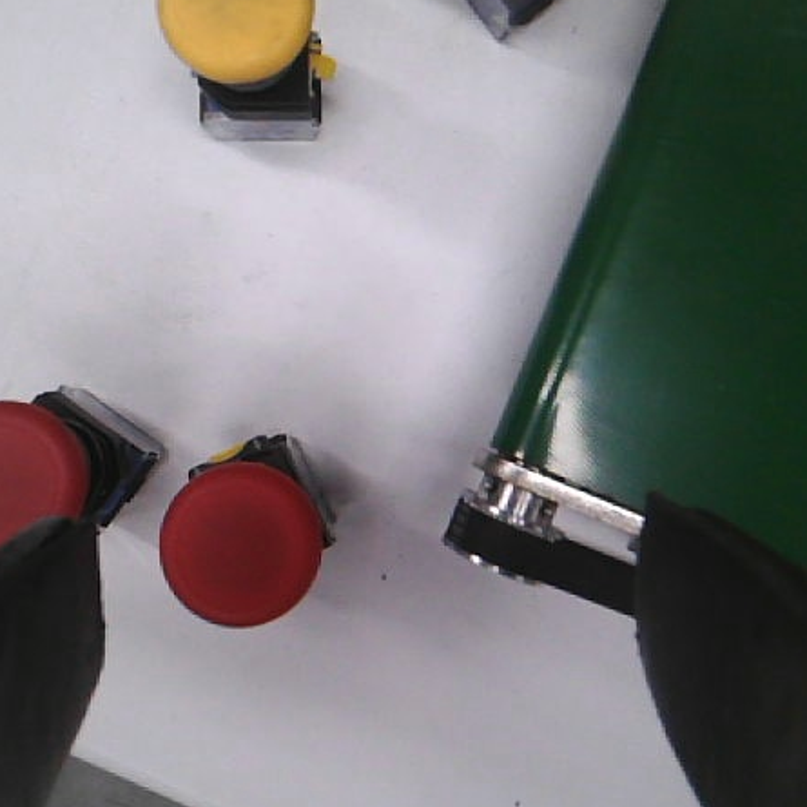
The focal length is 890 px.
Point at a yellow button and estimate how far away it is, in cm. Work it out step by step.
Pixel: (234, 24)
Opposite edges: (164, 28), (311, 28)
Apparent size = 311 - 164 = 147 px
Physical size ≈ 3.5 cm
Depth = focal length * physical size / apparent size = 890 * 3.5 / 147 = 21.2 cm
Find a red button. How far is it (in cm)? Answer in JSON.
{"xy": [6, 468], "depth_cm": 21.1}
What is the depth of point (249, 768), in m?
0.283
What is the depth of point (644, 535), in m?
0.121
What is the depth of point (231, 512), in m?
0.210
